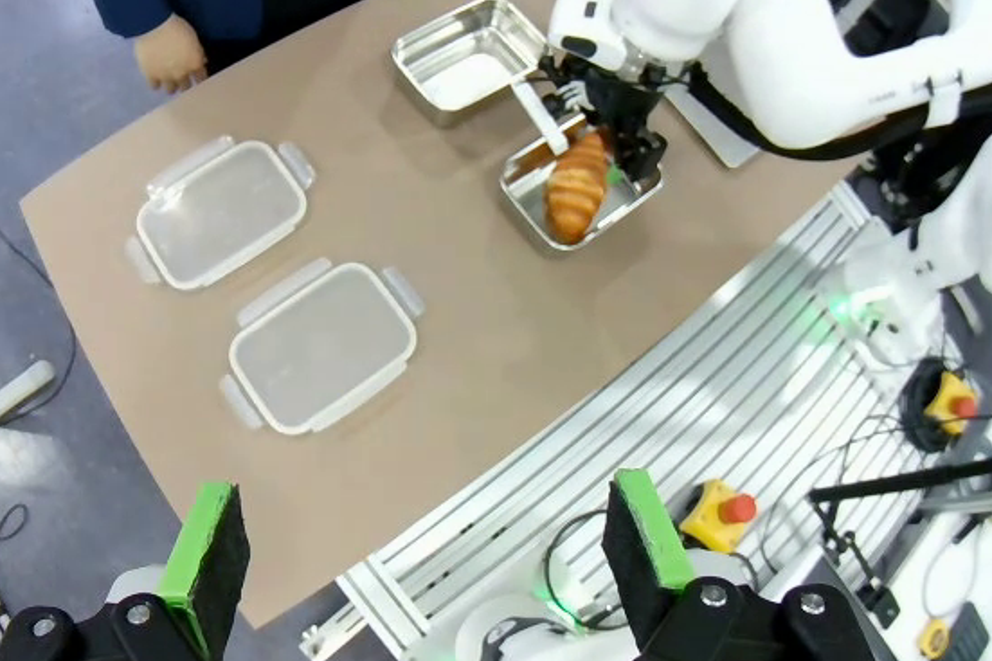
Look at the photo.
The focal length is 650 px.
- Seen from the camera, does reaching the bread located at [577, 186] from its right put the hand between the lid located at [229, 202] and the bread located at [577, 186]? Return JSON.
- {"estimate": "no"}
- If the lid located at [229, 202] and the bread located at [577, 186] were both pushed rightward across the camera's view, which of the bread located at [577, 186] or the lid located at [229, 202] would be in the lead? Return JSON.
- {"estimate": "the bread"}
